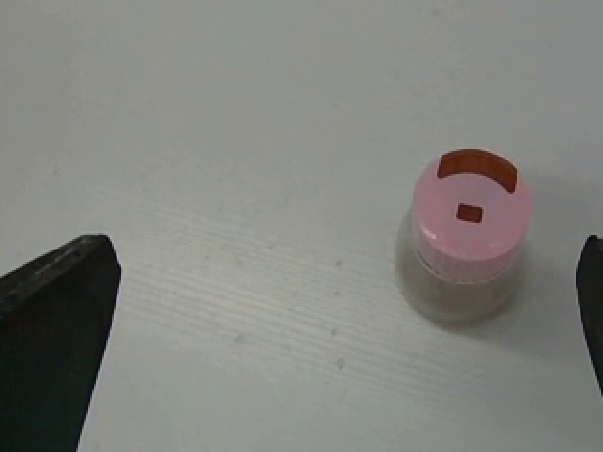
Question: If I'm looking through this camera, how far away is the point at (472, 345)?
Options: 0.385 metres | 0.701 metres | 0.116 metres | 0.212 metres
Answer: 0.385 metres

Question: Which one is less deep in the scene, the pink bottle at (464, 239) or the point at (263, 333)?
Options: the pink bottle at (464, 239) | the point at (263, 333)
Answer: the pink bottle at (464, 239)

Question: distance camera the point at (263, 81)
Options: 0.266 metres | 0.438 metres
Answer: 0.438 metres

Question: I'm checking: the point at (470, 67) further than 0.2 metres from the camera?
Options: No | Yes
Answer: Yes

Question: In this image, is the point at (167, 110) over 1 metre away from the camera?
Options: Yes | No
Answer: No

Question: In this photo, does the point at (163, 198) lie less than 0.29 metres from the point the shot was taken from?
Options: Yes | No
Answer: No

Question: Does the gap between the lens and the point at (196, 132) exceed 0.21 metres?
Options: No | Yes
Answer: Yes

Question: Kindly provide the distance between the point at (472, 345) and the pink bottle at (464, 239).
Options: 0.052 metres | 0.109 metres
Answer: 0.109 metres

